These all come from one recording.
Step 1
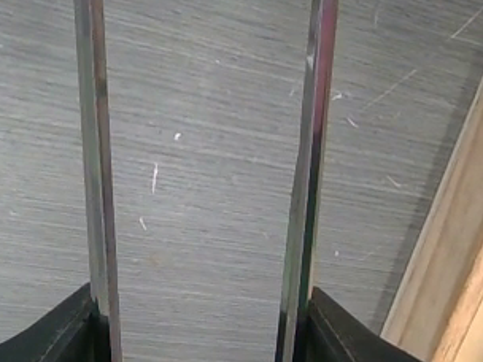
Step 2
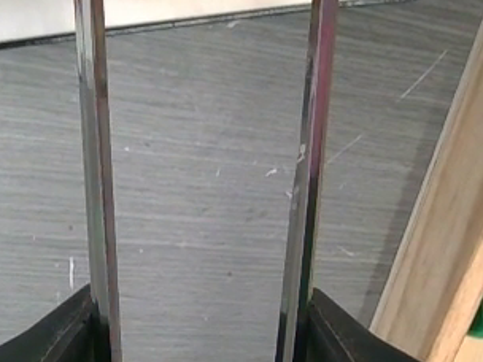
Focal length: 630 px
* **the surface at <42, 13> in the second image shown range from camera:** 21.7 cm
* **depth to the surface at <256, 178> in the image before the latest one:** 34.0 cm
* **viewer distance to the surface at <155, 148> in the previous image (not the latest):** 31.6 cm
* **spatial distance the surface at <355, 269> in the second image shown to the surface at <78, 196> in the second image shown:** 15.2 cm
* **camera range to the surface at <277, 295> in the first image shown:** 37.5 cm
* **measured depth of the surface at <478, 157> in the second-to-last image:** 34.9 cm
